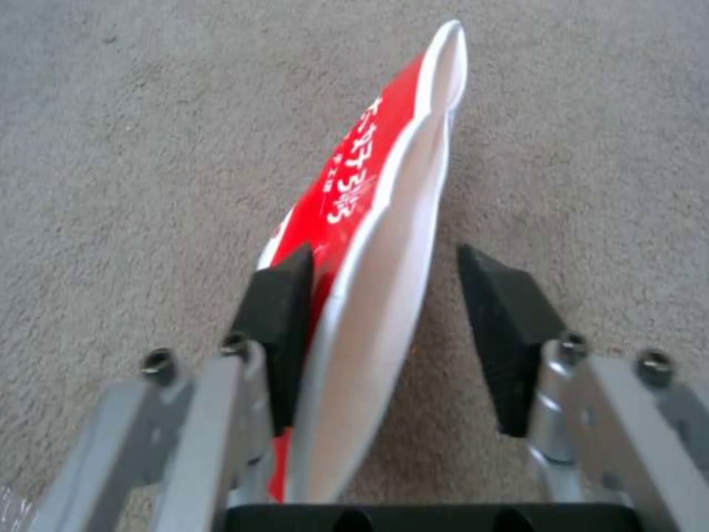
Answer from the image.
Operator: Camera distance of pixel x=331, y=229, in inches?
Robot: 5 inches
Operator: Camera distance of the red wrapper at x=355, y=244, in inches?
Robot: 5 inches
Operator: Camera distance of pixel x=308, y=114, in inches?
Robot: 10 inches
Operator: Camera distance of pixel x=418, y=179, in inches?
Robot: 5 inches
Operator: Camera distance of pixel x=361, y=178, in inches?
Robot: 5 inches
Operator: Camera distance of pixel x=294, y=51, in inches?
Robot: 11 inches
